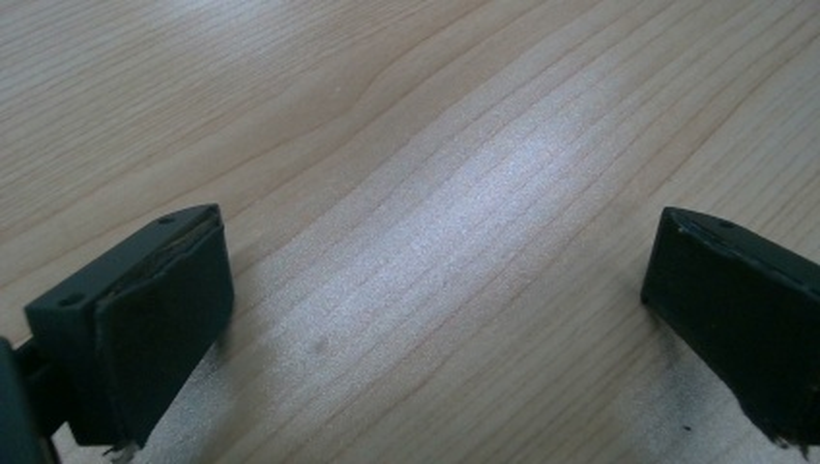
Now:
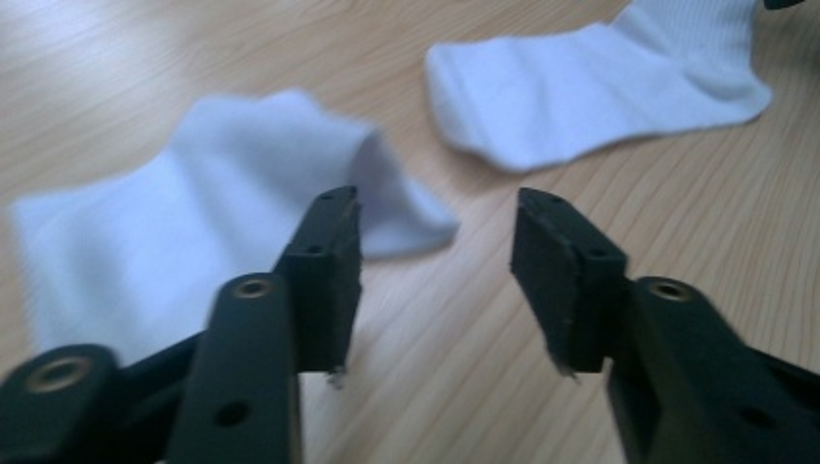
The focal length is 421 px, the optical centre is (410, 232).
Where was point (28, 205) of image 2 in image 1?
out of view
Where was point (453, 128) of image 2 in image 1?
out of view
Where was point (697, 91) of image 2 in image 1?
out of view
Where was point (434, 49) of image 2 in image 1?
out of view
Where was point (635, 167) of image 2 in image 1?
out of view
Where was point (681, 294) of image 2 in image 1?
on the gripper
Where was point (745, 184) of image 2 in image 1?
out of view
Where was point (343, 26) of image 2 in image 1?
out of view
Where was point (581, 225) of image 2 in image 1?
on the gripper
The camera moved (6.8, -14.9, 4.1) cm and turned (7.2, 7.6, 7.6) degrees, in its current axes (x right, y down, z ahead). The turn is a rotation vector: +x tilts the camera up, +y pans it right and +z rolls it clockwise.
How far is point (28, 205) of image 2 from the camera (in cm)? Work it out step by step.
Match in image 1: out of view, so can't triangulate
Estimated depth ~ 15.4 cm
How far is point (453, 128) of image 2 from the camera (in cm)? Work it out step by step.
Match in image 1: out of view, so can't triangulate
Estimated depth ~ 19.0 cm
